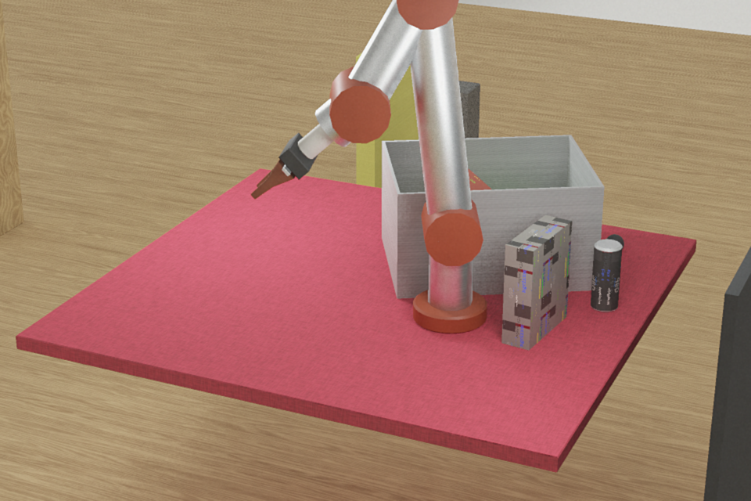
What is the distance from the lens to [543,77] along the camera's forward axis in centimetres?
662.4

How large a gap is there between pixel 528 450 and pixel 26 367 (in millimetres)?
2109

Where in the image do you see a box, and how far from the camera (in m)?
(536, 282), 2.725 m

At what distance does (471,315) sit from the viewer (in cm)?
282.2

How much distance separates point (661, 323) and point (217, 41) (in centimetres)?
337.4

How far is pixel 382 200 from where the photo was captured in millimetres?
3182

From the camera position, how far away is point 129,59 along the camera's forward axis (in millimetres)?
6877

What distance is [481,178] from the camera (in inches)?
125.98

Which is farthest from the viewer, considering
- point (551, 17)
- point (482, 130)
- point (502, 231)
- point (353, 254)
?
point (551, 17)

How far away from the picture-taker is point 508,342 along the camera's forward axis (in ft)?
9.13

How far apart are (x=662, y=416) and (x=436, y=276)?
1.33 metres

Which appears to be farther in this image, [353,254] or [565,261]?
[353,254]

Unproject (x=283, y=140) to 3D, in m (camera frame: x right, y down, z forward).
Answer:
(-0.357, -0.426, 5.872)

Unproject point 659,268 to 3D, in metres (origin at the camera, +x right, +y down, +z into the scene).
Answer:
(0.581, 0.038, 3.094)

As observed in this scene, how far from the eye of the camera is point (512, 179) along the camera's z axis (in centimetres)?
320.7

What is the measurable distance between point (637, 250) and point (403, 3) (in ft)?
2.92

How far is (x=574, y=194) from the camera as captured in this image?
2.91 m

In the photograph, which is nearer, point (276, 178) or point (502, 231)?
point (276, 178)
